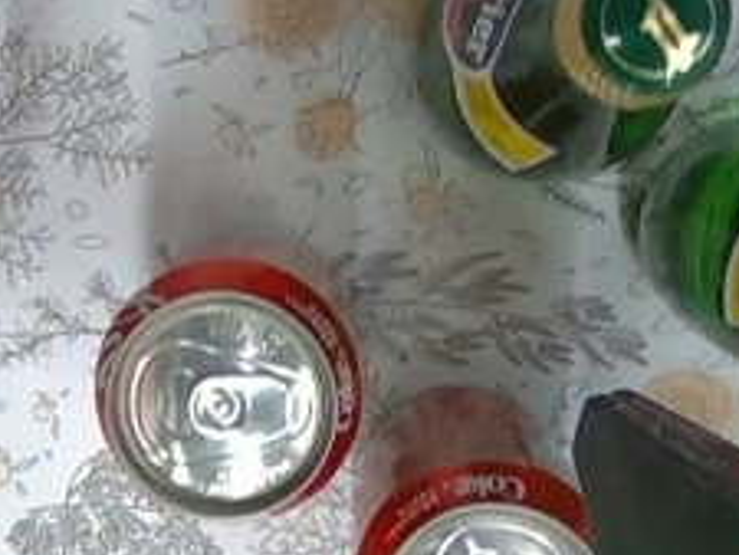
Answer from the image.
object width the red can at pixel (224, 362) = 6.2 centimeters.
camera range to the red can at pixel (224, 362) = 29.9 centimeters.
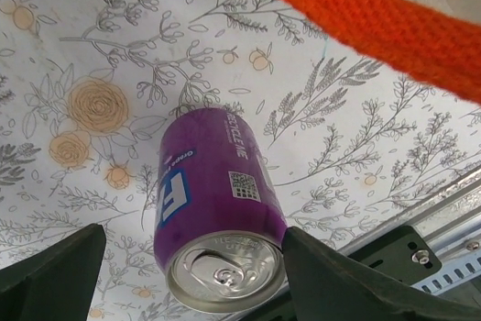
object width the purple can at pixel (220, 220) = 5.8 centimeters.
camera range to the purple can at pixel (220, 220) = 14.7 centimeters.
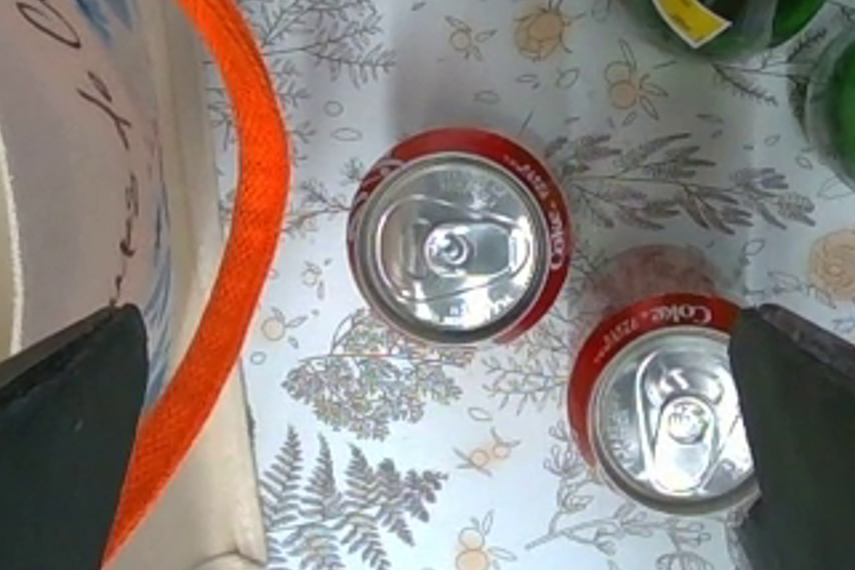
object width the Coke can at pixel (462, 219) = 6.2 centimeters.
camera range to the Coke can at pixel (462, 219) = 28.7 centimeters.
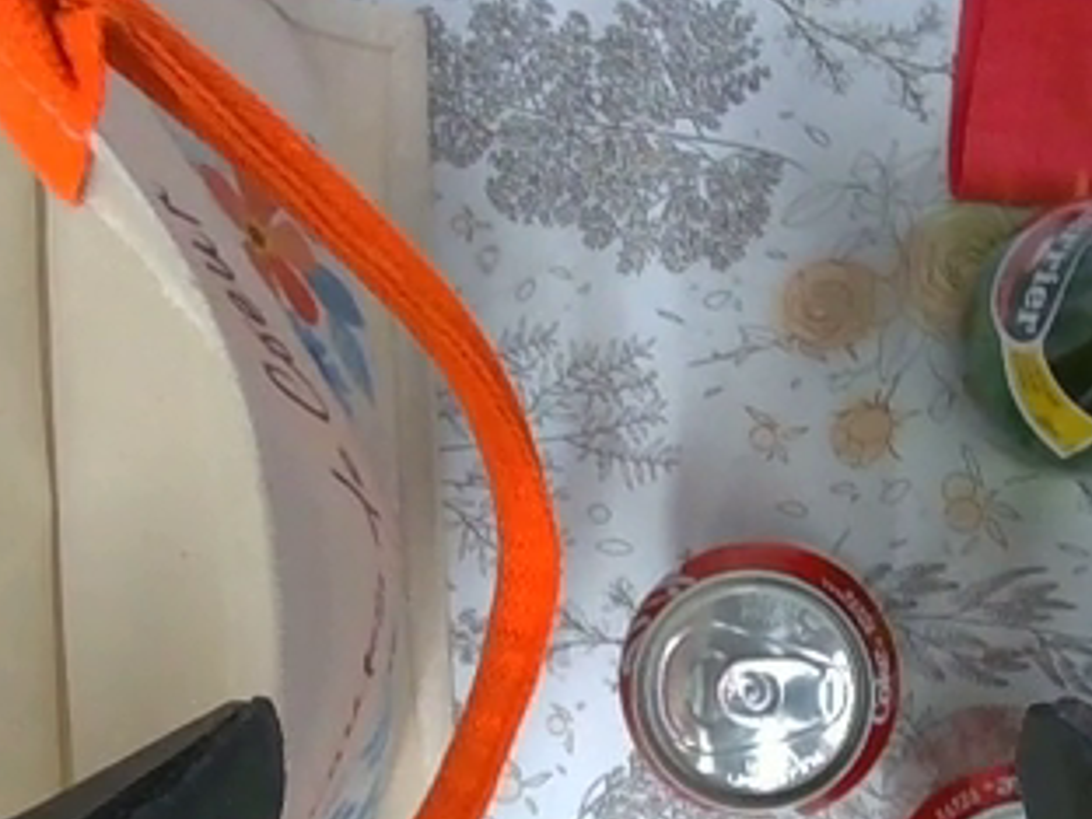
camera range to the red can at pixel (757, 656) = 30.5 centimeters.
